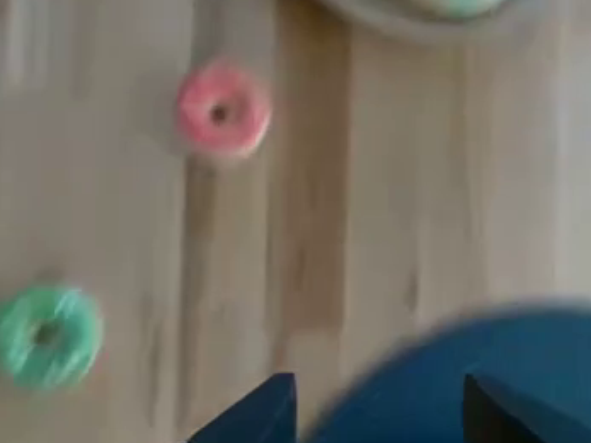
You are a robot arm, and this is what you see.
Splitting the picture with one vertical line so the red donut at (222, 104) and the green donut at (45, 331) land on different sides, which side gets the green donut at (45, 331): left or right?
left
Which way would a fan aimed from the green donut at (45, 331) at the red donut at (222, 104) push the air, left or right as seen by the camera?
right
